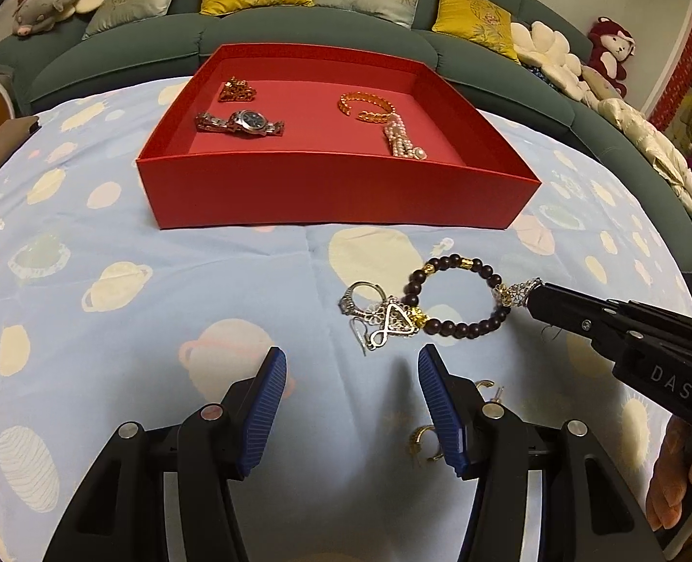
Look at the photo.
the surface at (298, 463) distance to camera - 0.102 metres.
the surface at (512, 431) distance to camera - 0.064 metres.
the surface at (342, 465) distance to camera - 0.105 metres.
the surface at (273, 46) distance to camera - 0.247 metres.
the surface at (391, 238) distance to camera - 0.176 metres.
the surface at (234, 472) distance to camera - 0.063 metres.
